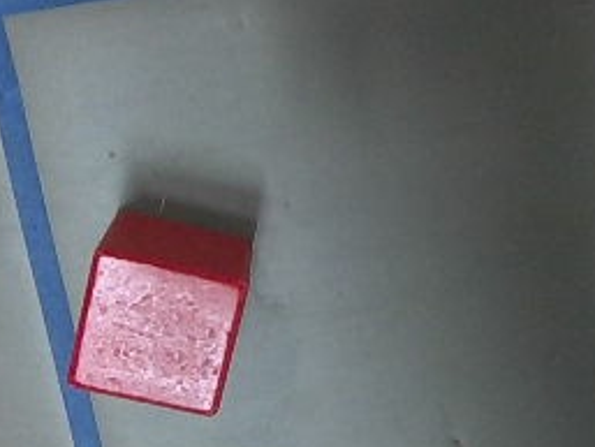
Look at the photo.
Query: Checking: how far is the surface at (121, 66) from my camera right now?
a. 180 millimetres
b. 370 millimetres
c. 763 millimetres
d. 1573 millimetres
Result: b. 370 millimetres
Query: Distance of the surface at (512, 371) from the lens?
a. 700 millimetres
b. 403 millimetres
Result: b. 403 millimetres
Query: How far away does the surface at (498, 156) sit from the point where this was shot?
a. 380 millimetres
b. 652 millimetres
Result: a. 380 millimetres
Query: Find the depth of the surface at (355, 411).
a. 1317 millimetres
b. 2373 millimetres
c. 406 millimetres
d. 731 millimetres
Result: c. 406 millimetres
Query: How far back from the lens is the surface at (75, 383)?
a. 350 millimetres
b. 742 millimetres
c. 1573 millimetres
Result: a. 350 millimetres
Query: Quick one: depth of the surface at (19, 204)?
a. 702 millimetres
b. 383 millimetres
Result: b. 383 millimetres
